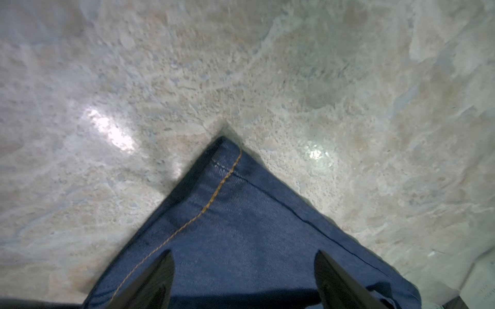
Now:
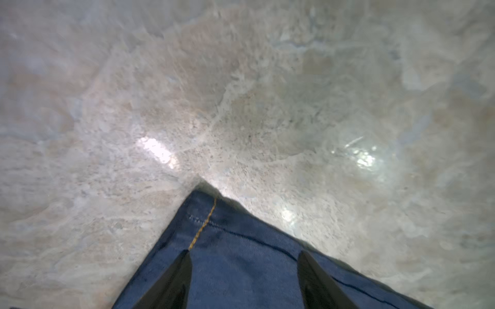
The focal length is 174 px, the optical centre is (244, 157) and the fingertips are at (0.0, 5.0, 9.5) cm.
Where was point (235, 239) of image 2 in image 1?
[254, 192]
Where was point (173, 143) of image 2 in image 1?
[207, 77]
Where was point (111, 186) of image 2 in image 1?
[120, 124]
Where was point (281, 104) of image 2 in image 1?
[318, 52]
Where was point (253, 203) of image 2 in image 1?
[272, 157]
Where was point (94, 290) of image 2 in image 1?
[73, 263]
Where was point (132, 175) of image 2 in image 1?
[150, 112]
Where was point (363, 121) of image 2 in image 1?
[375, 83]
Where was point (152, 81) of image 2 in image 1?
out of view
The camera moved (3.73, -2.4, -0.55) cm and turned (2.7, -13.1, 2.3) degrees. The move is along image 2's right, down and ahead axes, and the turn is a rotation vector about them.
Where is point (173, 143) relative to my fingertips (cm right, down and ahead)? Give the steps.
In image 1: (207, 77)
Lens distortion: small
Corrected for the turn = (207, 77) rotated by (-2.7, 13.1, -2.3) degrees = (245, 89)
Disparity in x = 245 - 173 = 72 px
Pixels from centre = 245 - 244 = 1 px
Depth = (focal length * move right - pixels from centre * move ahead) / disparity = (174 * 3.73 - 1 * (-0.55)) / 72 = (649.02 - (-0.55)) / 72 = 649.57 / 72 = 9.0 cm
Right of the camera = (x - centre x) * depth / focal length = (173 - 244) * 9.0 / 174 = -3.7 cm
Down from the camera = (y - centre y) * depth / focal length = (143 - 157) * 9.0 / 174 = -0.7 cm
Offset = (right, down, depth) - fingertips = (-3.7, -0.7, 9.0) - (0.0, 5.0, 9.5) = (-3.7, -5.7, -0.5) cm
Between the fingers? no
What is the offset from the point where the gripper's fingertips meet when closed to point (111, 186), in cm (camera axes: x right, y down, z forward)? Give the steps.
In image 1: (120, 124)
Lens distortion: small
Corrected for the turn = (120, 124) rotated by (-2.7, 13.1, -2.3) degrees = (172, 139)
Disparity in x = 172 - 111 = 61 px
Pixels from centre = 172 - 244 = -72 px
Depth = (focal length * move right - pixels from centre * move ahead) / disparity = (174 * 3.73 - (-72) * (-0.55)) / 61 = (649.02 - 39.6) / 61 = 609.42 / 61 = 10.0 cm
Right of the camera = (x - centre x) * depth / focal length = (111 - 244) * 10.0 / 174 = -7.6 cm
Down from the camera = (y - centre y) * depth / focal length = (186 - 157) * 10.0 / 174 = 1.7 cm
Offset = (right, down, depth) - fingertips = (-7.6, 1.7, 10.0) - (0.0, 5.0, 9.5) = (-7.6, -3.3, 0.5) cm
Between the fingers? no
